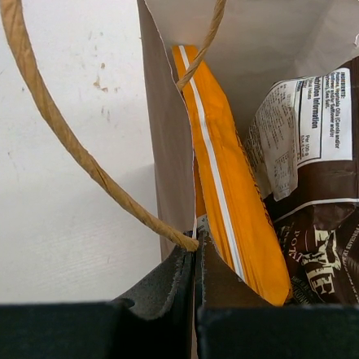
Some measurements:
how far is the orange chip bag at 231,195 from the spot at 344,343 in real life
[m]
0.122 m
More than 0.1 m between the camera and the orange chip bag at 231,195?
Yes
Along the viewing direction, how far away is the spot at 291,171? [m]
0.177 m
